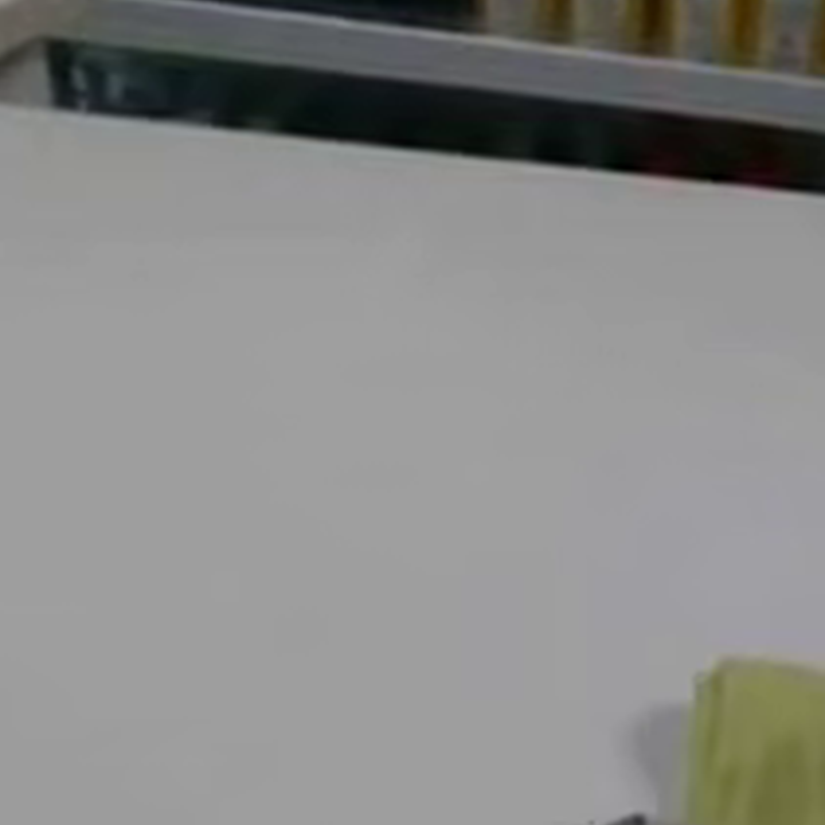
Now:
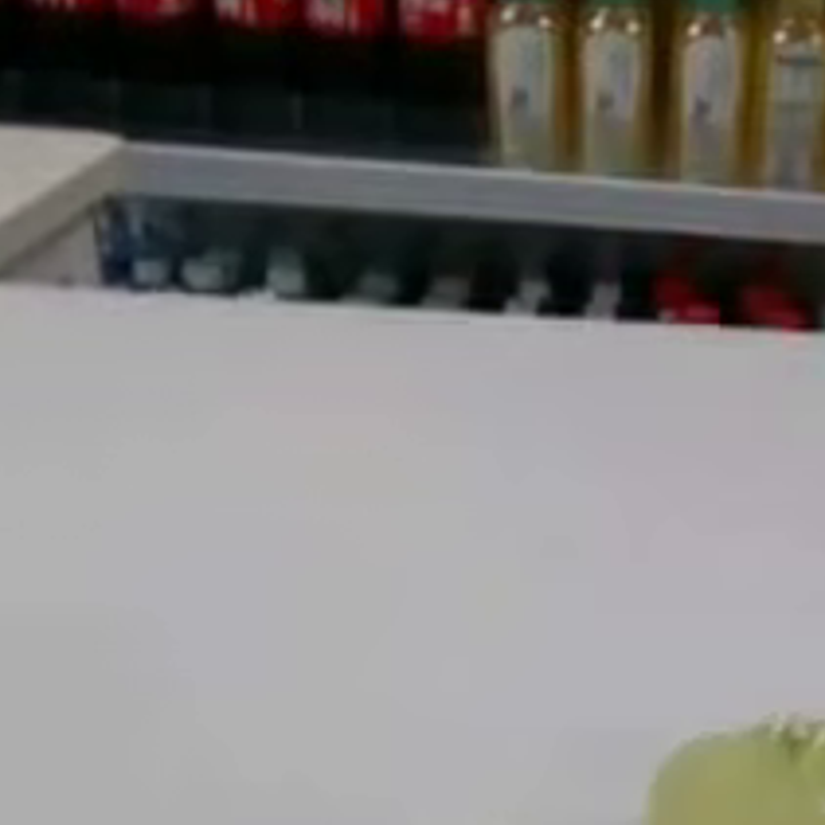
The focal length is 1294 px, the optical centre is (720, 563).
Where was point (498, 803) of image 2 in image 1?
[360, 619]
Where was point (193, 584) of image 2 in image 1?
[68, 390]
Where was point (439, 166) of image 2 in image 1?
[419, 29]
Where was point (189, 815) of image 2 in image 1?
[19, 612]
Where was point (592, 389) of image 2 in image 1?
[533, 228]
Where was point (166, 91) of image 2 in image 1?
out of view
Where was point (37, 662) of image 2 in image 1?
out of view
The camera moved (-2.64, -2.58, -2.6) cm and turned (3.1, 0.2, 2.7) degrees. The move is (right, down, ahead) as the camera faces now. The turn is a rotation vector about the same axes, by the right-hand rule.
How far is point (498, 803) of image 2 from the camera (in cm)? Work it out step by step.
Same point in image 1: (360, 619)
Lens distortion: small
Corrected for the turn = (360, 619) rotated by (-3.1, -0.2, -2.7) degrees = (358, 707)
Parallax in x = 358 - 498 = -140 px
Pixels from centre = 358 - 720 = -362 px
Depth = (focal length * move right - pixels from centre * move ahead) / parallax = (1294 * (-2.64) - (-362) * (-2.6)) / (-140) = (-3416.16 - 941.2) / (-140) = -4357.36 / (-140) = 31.1 cm
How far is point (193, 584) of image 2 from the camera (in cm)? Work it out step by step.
Same point in image 1: (68, 390)
Lens distortion: small
Corrected for the turn = (68, 390) rotated by (-3.1, -0.2, -2.7) degrees = (60, 491)
Parallax in x = 60 - 193 = -133 px
Pixels from centre = 60 - 720 = -660 px
Depth = (focal length * move right - pixels from centre * move ahead) / parallax = (1294 * (-2.64) - (-660) * (-2.6)) / (-133) = (-3416.16 - 1716) / (-133) = -5132.16 / (-133) = 38.6 cm
